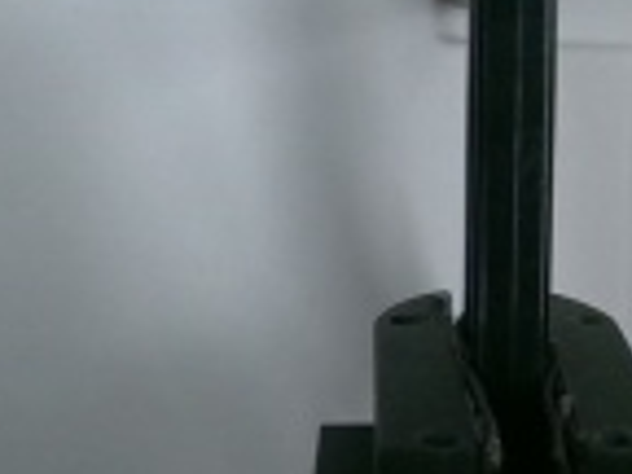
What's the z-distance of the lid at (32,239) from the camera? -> The range from the camera to the lid at (32,239) is 143 millimeters.
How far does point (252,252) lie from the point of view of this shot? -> The camera sees point (252,252) at a depth of 148 millimeters.
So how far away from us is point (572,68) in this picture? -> Judging by eye, point (572,68) is 153 millimeters from the camera.
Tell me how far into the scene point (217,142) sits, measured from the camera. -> Relative to the camera, point (217,142) sits at a depth of 146 millimeters.
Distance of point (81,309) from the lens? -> The depth at point (81,309) is 145 millimeters.
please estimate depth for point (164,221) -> The range from the camera to point (164,221) is 146 millimeters.
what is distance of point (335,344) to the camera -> The image puts point (335,344) at a depth of 151 millimeters.
